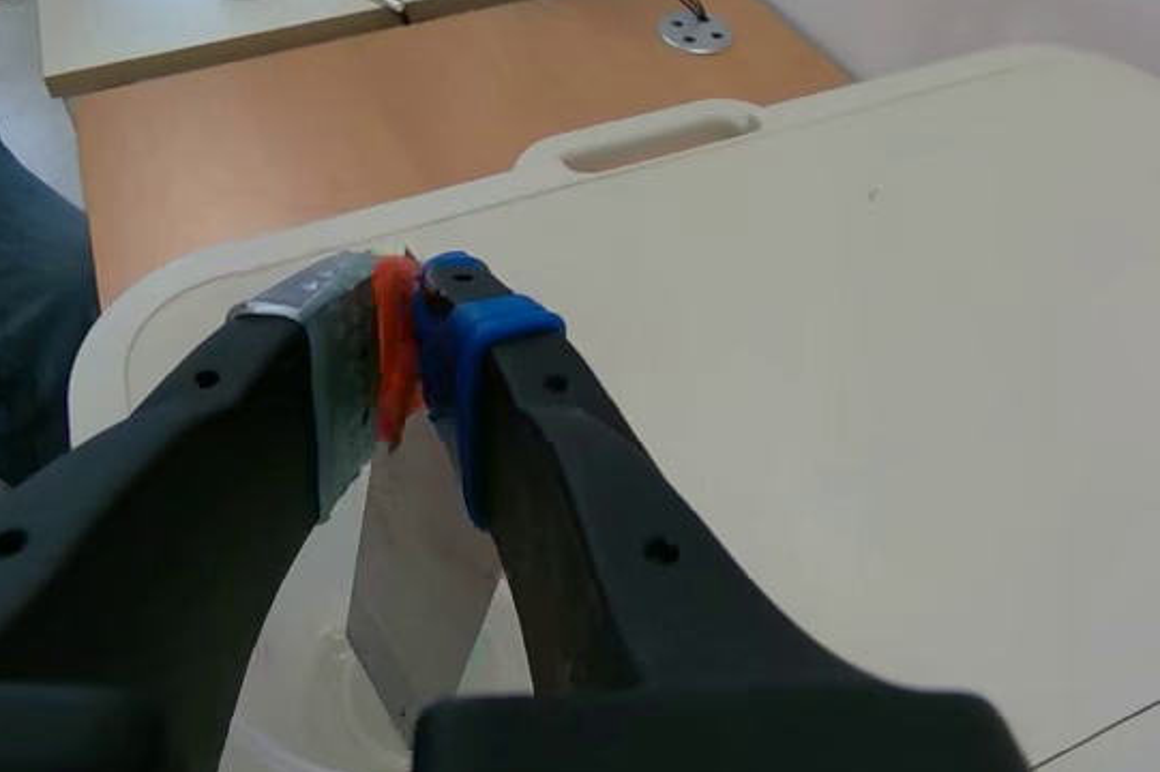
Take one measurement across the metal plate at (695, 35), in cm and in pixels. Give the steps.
True size ~ 7.2 cm
Opposite edges: (661, 25), (733, 41)
Size in the image = sqrt((733 - 661)**2 + (41 - 25)**2) = 74 px
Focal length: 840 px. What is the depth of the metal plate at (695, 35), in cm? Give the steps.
Distance = focal length * true size / size in the image = 840 * 7.2 / 74 = 81.7 cm
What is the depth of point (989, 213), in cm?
36.4
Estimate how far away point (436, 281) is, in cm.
11.6
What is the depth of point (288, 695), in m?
0.235
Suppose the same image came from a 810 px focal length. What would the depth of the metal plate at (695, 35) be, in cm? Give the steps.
Distance = focal length * true size / size in the image = 810 * 7.2 / 74 = 78.8 cm
